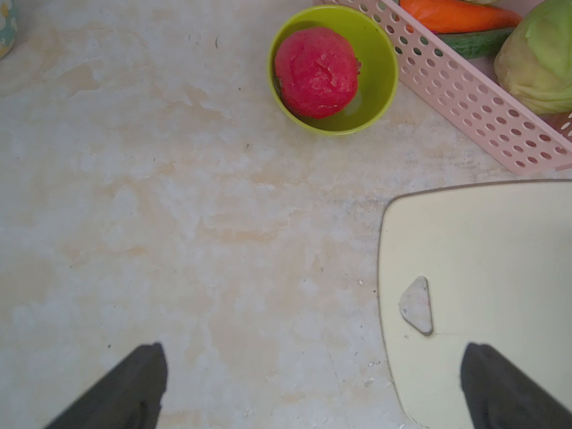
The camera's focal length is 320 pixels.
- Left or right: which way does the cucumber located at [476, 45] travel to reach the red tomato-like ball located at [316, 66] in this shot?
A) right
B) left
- B
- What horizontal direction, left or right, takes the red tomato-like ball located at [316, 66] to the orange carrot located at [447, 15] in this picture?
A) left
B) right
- B
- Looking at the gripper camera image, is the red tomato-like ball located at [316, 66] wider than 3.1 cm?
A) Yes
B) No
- A
